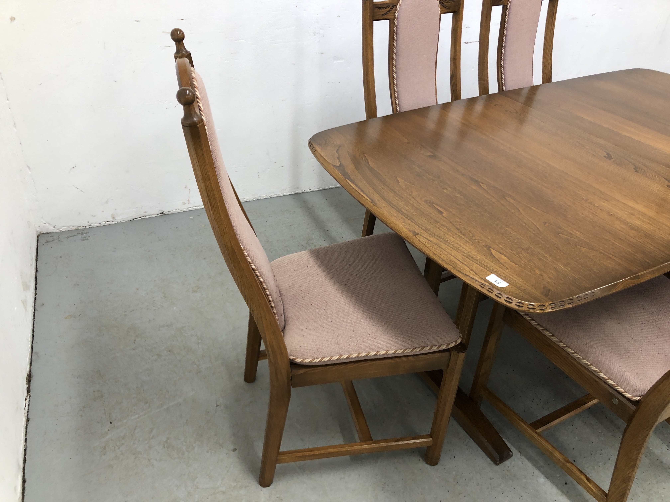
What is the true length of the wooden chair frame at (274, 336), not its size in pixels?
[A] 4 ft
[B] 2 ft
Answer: A
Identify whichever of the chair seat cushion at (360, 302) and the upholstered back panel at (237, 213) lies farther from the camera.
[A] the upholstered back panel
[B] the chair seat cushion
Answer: B
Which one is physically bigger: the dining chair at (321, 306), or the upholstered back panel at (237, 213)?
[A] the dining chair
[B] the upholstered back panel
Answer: A
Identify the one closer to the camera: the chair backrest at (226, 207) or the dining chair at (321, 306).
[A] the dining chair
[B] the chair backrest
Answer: B
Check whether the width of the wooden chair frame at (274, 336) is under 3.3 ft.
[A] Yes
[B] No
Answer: A
